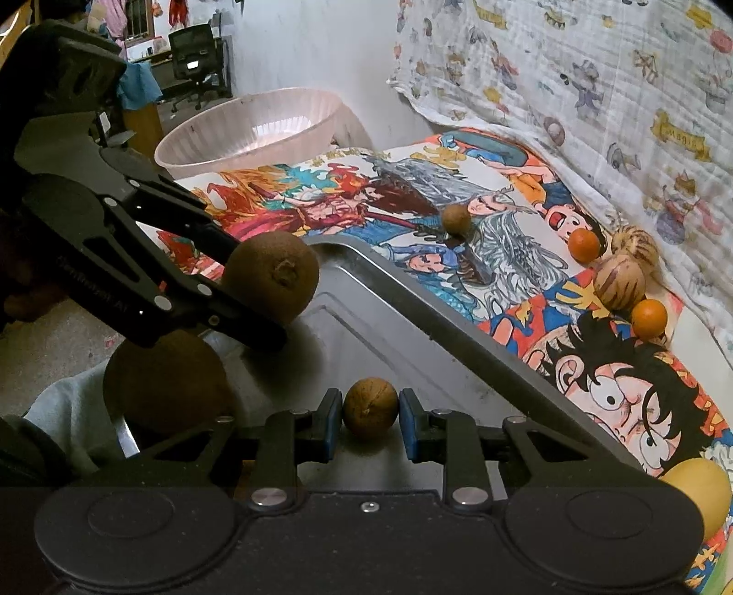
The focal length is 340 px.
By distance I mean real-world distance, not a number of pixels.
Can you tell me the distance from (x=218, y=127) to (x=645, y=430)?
4.153 ft

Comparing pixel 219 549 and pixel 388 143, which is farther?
pixel 388 143

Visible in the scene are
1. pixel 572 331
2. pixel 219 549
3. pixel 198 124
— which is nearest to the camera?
pixel 219 549

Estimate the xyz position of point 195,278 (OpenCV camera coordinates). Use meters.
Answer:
(-0.072, -0.015, 0.128)

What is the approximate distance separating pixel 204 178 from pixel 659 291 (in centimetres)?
48.0

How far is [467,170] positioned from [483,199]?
0.06 meters

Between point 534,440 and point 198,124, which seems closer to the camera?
point 534,440

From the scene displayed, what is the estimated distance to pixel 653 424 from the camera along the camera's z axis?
6.80 inches

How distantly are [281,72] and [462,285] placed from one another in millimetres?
1569

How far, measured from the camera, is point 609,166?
11.40 inches

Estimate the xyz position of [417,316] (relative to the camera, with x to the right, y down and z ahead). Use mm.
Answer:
(30, 1, 220)

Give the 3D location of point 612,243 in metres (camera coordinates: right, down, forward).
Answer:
(0.248, -0.074, 0.283)

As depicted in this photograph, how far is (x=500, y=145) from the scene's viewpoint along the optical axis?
1.290 ft

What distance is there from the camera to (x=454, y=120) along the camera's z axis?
477 millimetres

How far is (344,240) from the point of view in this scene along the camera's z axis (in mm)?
252

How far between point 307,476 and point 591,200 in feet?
1.28

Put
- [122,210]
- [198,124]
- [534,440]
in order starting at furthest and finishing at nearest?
[198,124]
[122,210]
[534,440]

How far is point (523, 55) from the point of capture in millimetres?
319

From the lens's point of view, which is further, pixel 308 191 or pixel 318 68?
pixel 318 68

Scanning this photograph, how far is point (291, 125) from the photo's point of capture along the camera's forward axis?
102.0 centimetres

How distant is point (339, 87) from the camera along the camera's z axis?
85.0 centimetres

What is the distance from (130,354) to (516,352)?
0.23m

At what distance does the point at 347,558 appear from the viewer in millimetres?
40
